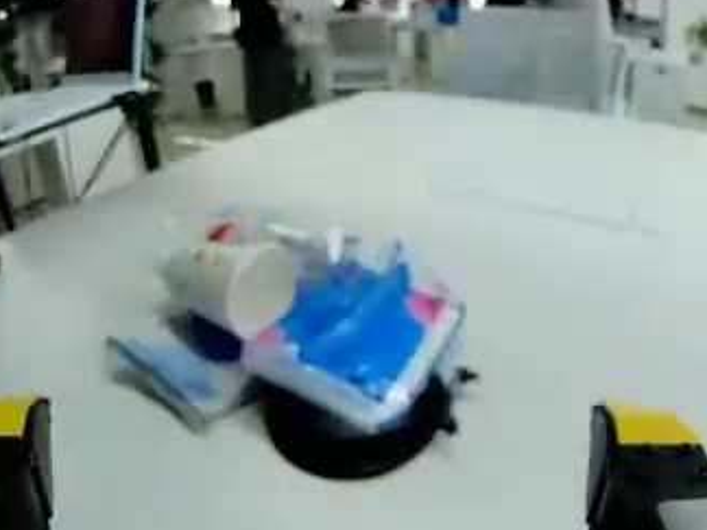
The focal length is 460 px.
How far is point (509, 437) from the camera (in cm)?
23.1
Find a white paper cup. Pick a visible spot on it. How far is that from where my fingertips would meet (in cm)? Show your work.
Where the fingertips would meet: pixel (350, 392), depth ≈ 12.8 cm
White paper cup: pixel (236, 284), depth ≈ 29.6 cm
Ahead = object depth - fingertip depth = 29.6 - 12.8 = 16.8 cm
Right of the fingertips ≈ -6.0 cm
Down from the fingertips ≈ -0.3 cm
Straight-line distance = √(ahead² + right² + down²) = √(16.8² + (-6.0)² + (-0.3)²) = 17.8 cm
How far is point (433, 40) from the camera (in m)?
4.644
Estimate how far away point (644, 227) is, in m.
0.431
